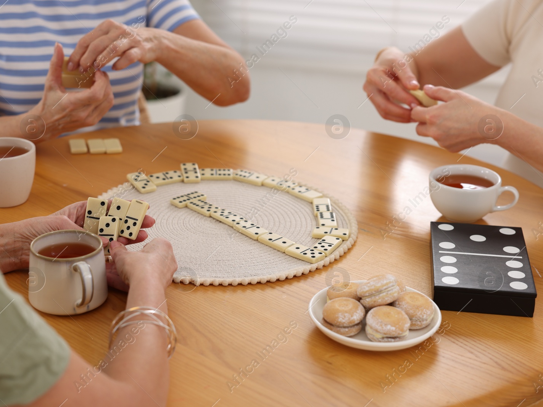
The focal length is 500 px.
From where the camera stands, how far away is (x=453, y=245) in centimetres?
93

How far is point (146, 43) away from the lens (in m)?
1.45

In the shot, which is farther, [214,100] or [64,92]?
[214,100]

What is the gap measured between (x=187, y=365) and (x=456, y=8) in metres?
2.65

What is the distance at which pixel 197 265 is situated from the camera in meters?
0.90

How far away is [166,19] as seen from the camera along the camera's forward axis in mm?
1694

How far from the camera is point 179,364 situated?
68 cm

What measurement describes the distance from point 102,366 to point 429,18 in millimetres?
2706

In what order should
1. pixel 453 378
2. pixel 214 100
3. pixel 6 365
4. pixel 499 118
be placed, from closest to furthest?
pixel 6 365 → pixel 453 378 → pixel 499 118 → pixel 214 100

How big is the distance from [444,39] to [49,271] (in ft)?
5.00

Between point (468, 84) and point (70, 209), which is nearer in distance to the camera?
point (70, 209)

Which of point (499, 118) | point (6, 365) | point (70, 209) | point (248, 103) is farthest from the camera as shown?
point (248, 103)

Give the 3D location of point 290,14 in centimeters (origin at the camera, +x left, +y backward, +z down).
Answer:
(-12, -304, -116)

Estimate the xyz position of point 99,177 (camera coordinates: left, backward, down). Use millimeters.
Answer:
(434, -1246, -64)

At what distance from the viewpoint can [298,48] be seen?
312cm

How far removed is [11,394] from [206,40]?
4.73 ft

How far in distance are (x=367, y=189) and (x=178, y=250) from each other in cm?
54

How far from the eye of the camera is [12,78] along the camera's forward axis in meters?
1.46

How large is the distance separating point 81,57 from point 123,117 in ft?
1.42

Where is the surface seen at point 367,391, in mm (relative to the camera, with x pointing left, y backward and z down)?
(-123, -645, 243)

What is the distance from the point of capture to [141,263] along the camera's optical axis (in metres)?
0.78

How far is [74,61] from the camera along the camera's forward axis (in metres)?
1.34

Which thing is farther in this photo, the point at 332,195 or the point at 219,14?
the point at 219,14
